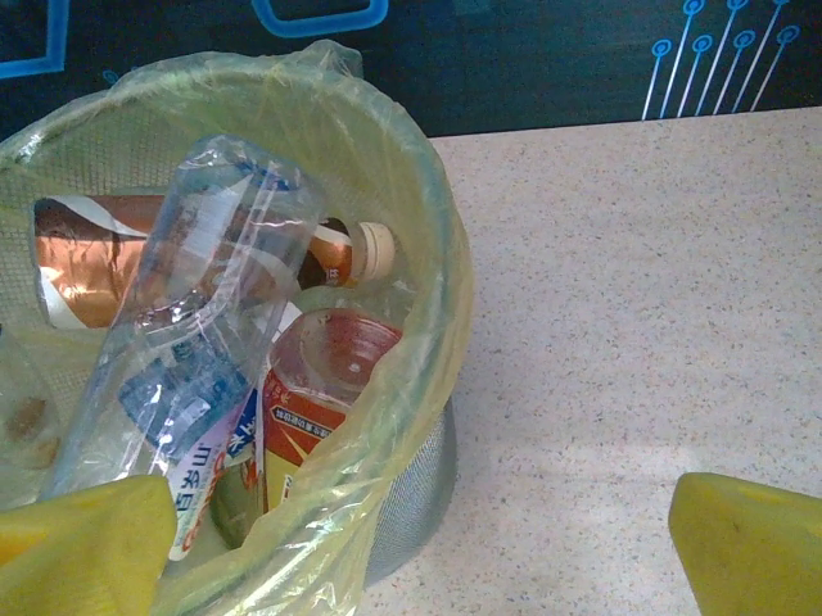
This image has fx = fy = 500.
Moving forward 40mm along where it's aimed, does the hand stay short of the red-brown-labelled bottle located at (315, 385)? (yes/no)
Yes.
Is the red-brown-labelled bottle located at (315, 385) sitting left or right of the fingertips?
Left.
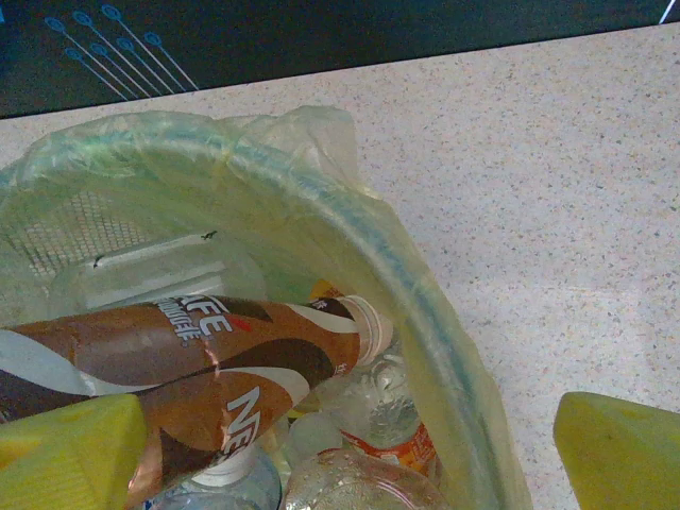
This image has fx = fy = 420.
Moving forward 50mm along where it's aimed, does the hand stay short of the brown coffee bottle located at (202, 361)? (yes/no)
No.
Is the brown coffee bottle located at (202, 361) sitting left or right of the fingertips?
Left.
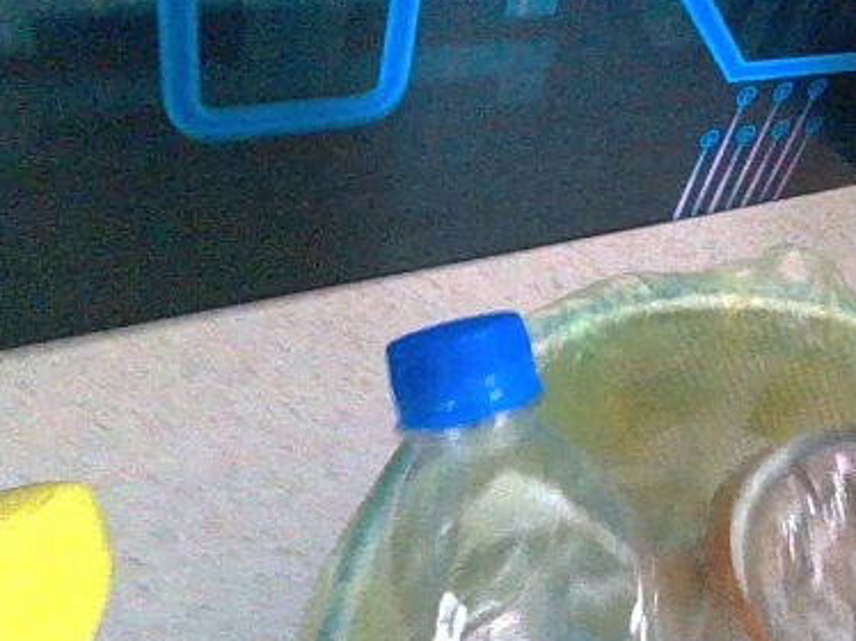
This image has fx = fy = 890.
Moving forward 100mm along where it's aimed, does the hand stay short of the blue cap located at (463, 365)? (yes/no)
No.
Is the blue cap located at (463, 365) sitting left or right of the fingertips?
Left.
